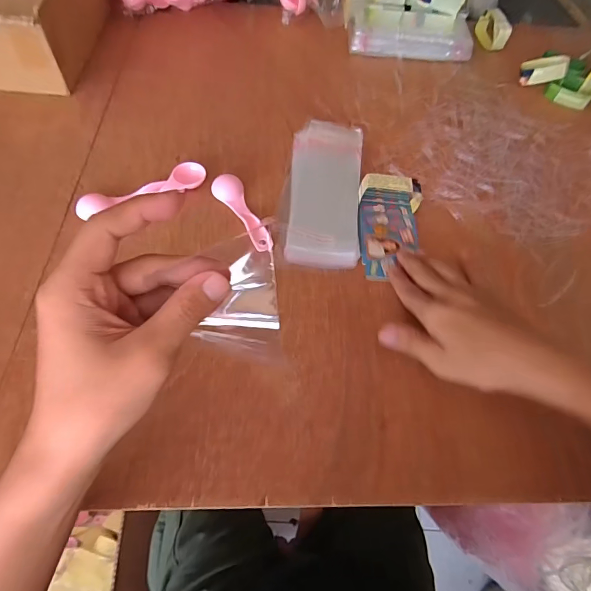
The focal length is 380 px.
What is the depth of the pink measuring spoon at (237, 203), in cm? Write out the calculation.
Opposite edges: (216, 177), (272, 248)
Real size parallel to the image plane ~ 9.8 cm
Apparent size = sqrt((272 - 216)**2 + (248 - 177)**2) = 90 px
Distance from the camera = focal length * real size / apparent size = 380 * 9.8 / 90 = 41.4 cm
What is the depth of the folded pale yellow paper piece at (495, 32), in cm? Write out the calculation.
Opposite edges: (480, 16), (504, 47)
Real size parallel to the image plane ~ 6.6 cm
Apparent size = sqrt((504 - 480)**2 + (47 - 16)**2) = 39 px
Distance from the camera = focal length * real size / apparent size = 380 * 6.6 / 39 = 64.3 cm
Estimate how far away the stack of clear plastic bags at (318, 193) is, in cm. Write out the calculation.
Opposite edges: (331, 122), (319, 267)
Real size parallel to the image plane ~ 16.7 cm
Apparent size = sqrt((331 - 319)**2 + (267 - 122)**2) = 145 px
Distance from the camera = focal length * real size / apparent size = 380 * 16.7 / 145 = 43.8 cm
